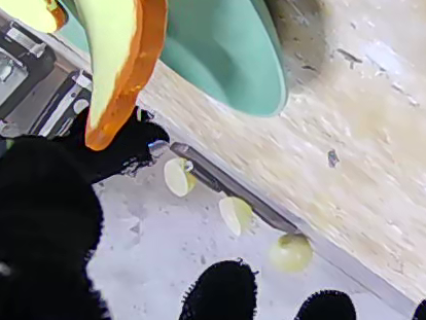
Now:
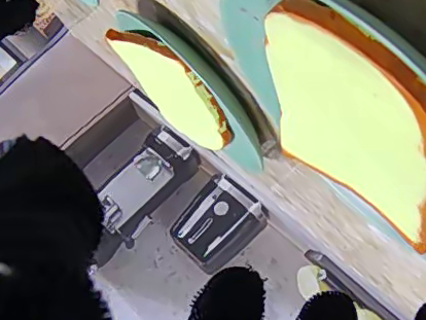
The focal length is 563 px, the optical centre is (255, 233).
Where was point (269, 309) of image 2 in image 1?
[136, 207]
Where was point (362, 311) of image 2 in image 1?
[232, 199]
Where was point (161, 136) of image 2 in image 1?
[10, 33]
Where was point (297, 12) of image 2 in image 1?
out of view
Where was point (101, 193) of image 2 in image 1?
out of view
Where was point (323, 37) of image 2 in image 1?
out of view
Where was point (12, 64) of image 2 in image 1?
out of view
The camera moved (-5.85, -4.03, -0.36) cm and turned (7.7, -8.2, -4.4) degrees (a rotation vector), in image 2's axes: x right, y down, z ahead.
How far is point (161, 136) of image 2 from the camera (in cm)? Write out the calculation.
Match in image 1: (10, 33)
Lens distortion: small
With the camera's turn undone = (10, 33) rotated by (-7.7, 8.2, 4.4) degrees = (120, 108)
Parallax in x = 120 - 161 = -41 px
Pixels from centre = 120 - 255 = -135 px
Depth = (focal length · move right - pixels from centre · move ahead) / parallax = (563 · (-5.85) - (-135) · (-0.36)) / (-41) = (-3293.55 - 48.6) / (-41) = -3342.15 / (-41) = 81.5 cm
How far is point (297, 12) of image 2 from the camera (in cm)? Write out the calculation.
Match in image 1: out of view, so can't triangulate
Depth ≈ 21.7 cm
